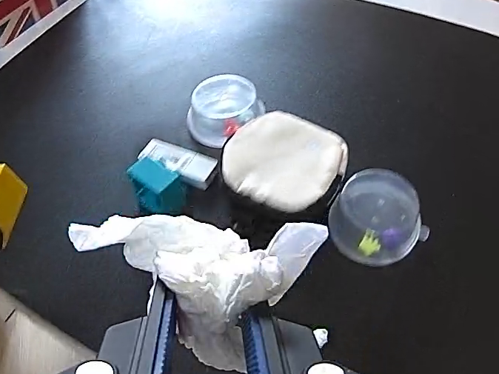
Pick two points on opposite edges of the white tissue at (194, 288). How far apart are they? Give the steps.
Real span ≈ 3.8 cm
Edges: (191, 350), (198, 222)
Span in the image = √((198 − 191)² + (350 − 222)²) = 128 px
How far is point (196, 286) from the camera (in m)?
0.12
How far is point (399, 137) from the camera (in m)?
0.32
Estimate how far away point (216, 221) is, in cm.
29.4
